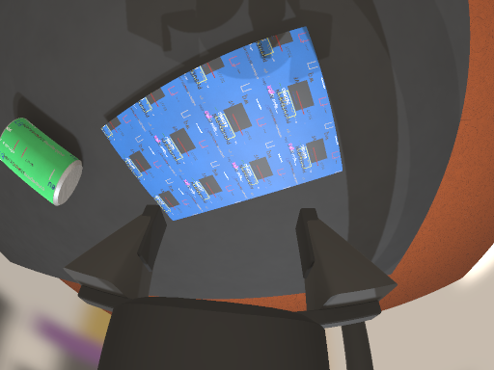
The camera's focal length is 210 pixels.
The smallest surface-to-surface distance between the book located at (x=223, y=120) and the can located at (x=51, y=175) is 6.2cm.
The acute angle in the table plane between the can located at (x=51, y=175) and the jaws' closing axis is 39 degrees.
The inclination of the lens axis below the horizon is 51 degrees.
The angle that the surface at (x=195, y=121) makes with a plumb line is 90 degrees.
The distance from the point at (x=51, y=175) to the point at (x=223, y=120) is 20.1cm.
